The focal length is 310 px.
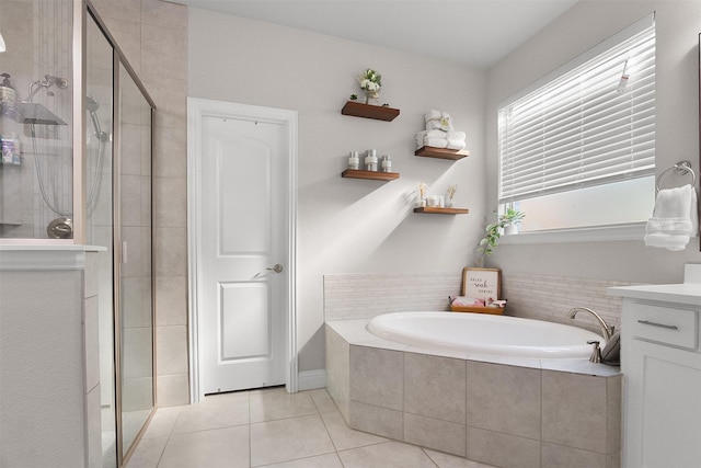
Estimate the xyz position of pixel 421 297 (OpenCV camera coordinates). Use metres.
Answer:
(0.59, 0.53, 2.63)

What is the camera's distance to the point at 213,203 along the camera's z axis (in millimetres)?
2195

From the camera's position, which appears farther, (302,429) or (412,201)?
(412,201)

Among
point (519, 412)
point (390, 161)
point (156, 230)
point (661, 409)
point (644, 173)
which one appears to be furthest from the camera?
point (390, 161)

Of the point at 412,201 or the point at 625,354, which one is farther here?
the point at 412,201

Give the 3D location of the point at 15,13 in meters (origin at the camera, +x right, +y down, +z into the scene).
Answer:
(-1.09, -0.71, 1.02)

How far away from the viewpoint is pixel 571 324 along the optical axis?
2078 millimetres

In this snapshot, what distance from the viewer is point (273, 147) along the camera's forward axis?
2.34 metres

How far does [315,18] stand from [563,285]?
253cm

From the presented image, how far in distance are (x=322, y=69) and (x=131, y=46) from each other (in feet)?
4.12

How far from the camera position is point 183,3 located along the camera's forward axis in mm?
2107

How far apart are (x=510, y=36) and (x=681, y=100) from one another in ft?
4.19

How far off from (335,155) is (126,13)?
5.25 feet

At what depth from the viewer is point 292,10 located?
2158mm

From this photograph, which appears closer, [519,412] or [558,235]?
[519,412]

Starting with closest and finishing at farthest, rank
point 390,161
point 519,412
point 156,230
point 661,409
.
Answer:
point 661,409 → point 519,412 → point 156,230 → point 390,161

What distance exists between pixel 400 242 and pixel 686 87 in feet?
5.94

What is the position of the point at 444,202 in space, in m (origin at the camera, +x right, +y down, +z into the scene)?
(0.79, -0.27, 2.66)

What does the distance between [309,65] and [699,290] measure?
253cm

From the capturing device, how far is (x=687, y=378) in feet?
3.67

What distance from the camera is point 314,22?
2277 mm

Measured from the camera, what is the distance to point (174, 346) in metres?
2.09

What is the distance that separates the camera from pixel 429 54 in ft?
8.69
